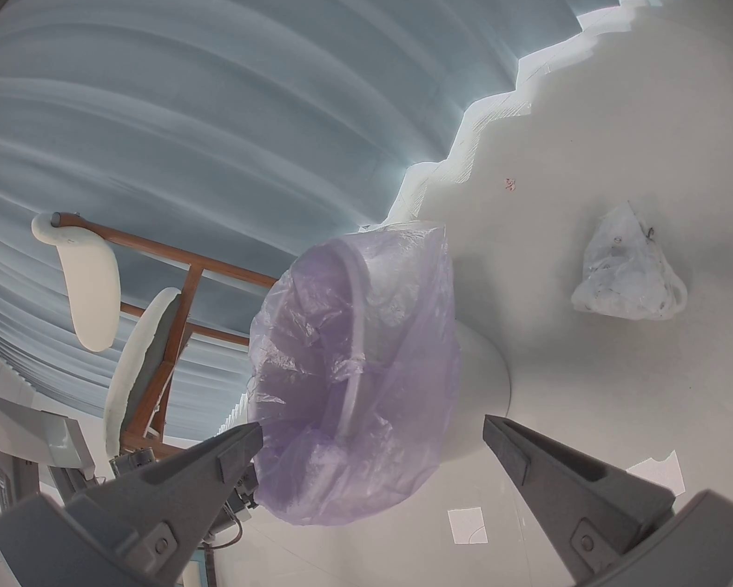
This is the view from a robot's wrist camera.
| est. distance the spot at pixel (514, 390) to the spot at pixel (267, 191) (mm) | 633 |
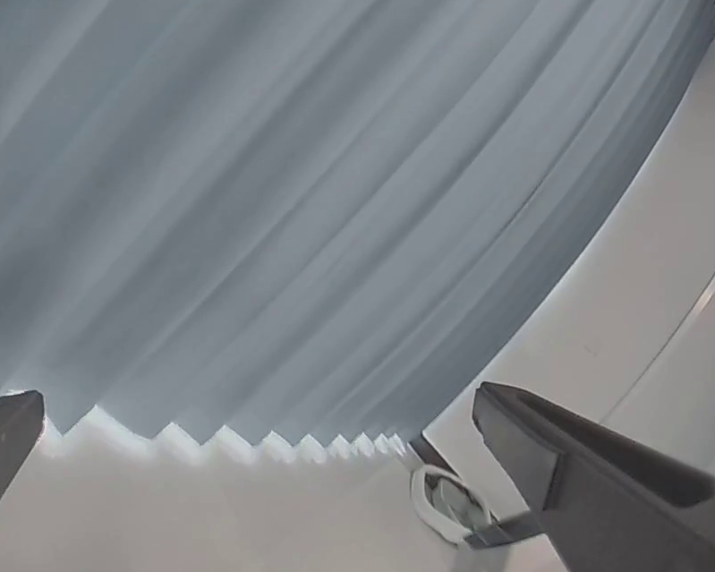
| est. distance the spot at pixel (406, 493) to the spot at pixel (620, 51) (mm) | 1756 |
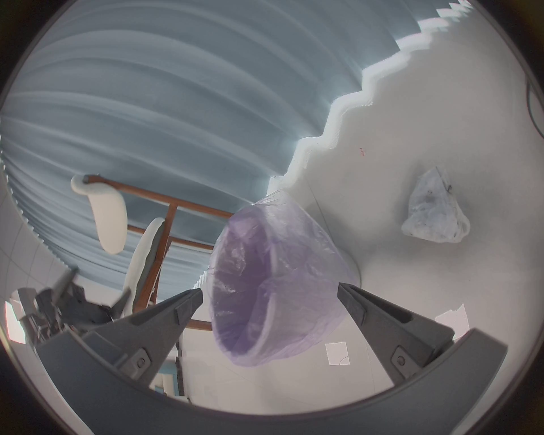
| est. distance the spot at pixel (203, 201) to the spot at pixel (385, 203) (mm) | 703 |
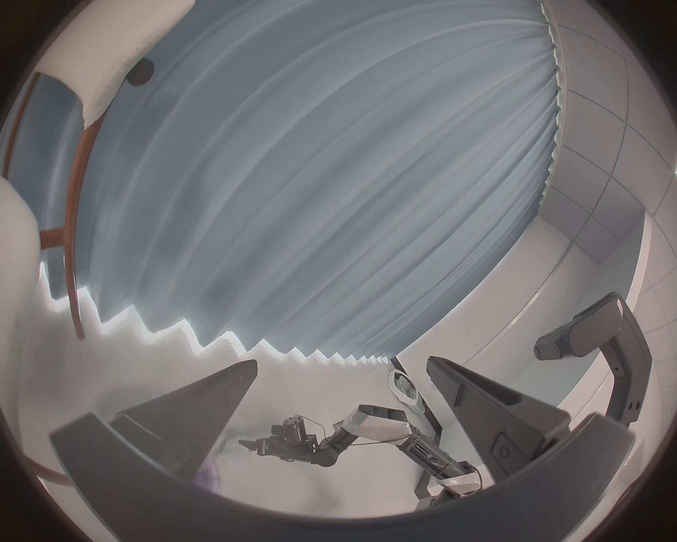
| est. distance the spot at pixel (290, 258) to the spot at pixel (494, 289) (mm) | 2263 |
